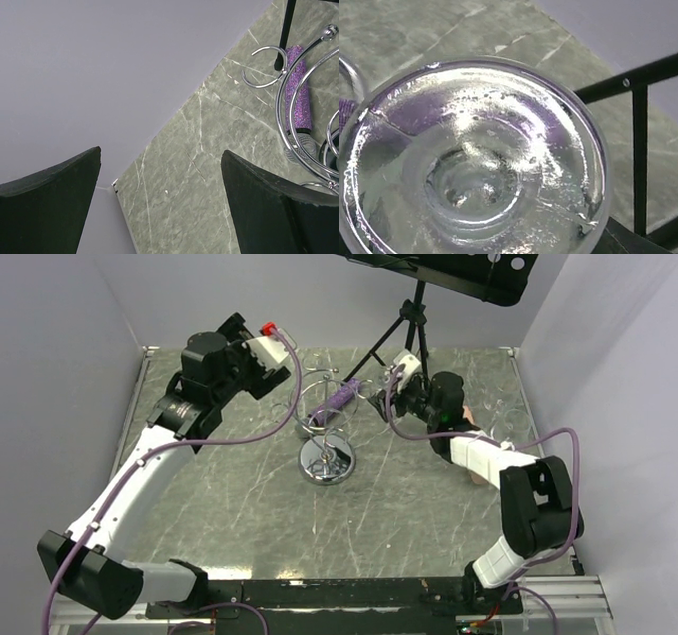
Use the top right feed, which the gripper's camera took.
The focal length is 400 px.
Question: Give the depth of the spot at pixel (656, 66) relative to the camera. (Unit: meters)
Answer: 0.234 m, roughly.

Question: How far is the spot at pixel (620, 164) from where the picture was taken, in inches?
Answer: Close to 15.6 in.

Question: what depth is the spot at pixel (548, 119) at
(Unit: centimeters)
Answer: Approximately 10.8 cm.

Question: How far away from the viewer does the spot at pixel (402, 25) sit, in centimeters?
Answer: Depth: 43.2 cm.

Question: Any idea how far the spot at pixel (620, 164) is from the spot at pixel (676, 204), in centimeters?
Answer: Close to 6.5 cm.

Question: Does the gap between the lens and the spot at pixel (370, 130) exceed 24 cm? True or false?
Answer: False.

